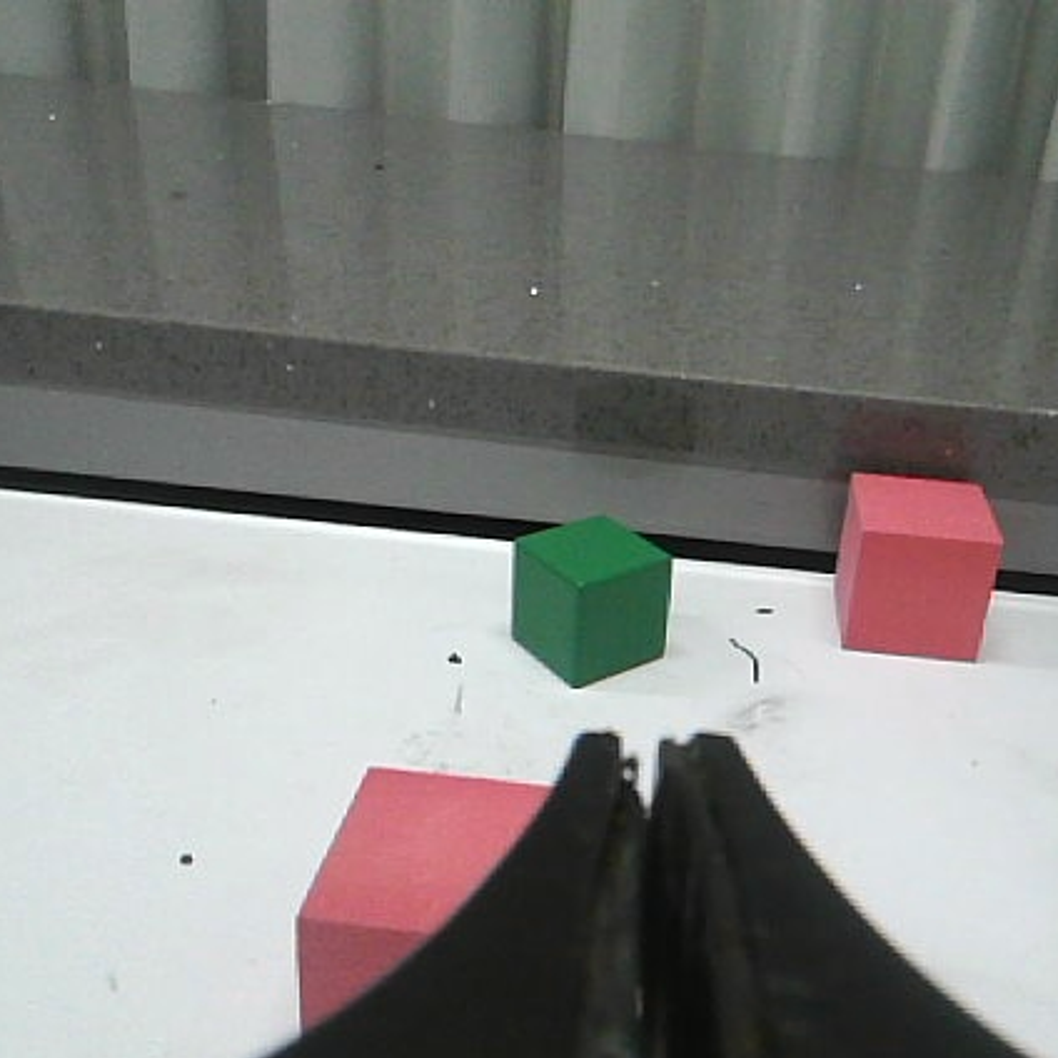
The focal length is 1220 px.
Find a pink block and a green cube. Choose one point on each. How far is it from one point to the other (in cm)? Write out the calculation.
Pink block: at (919, 550), depth ~ 51.4 cm
Green cube: at (592, 585), depth ~ 47.7 cm
Gap across the image ~ 13.6 cm
Depth gap = 51.4 - 47.7 = 3.7 cm
Straight-line distance = sqrt(gap across the image**2 + depth gap**2) = sqrt(13.6**2 + 3.7**2) = 14.1 cm
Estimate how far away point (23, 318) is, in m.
0.573
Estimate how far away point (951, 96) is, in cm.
110.3
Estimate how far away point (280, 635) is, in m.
0.513
